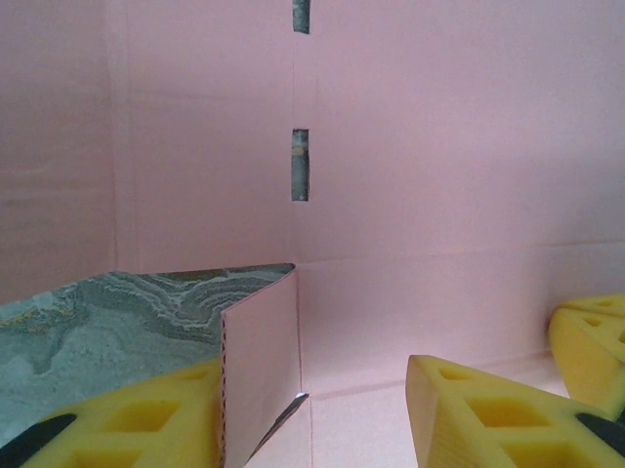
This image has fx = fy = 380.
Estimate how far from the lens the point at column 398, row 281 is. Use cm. 12.3 centimetres
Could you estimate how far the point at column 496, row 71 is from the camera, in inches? 5.1 inches
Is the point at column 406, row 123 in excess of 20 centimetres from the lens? No
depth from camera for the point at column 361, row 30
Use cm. 11.2 centimetres
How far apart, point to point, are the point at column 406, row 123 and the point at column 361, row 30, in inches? 1.2 inches
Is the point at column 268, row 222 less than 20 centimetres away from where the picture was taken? Yes
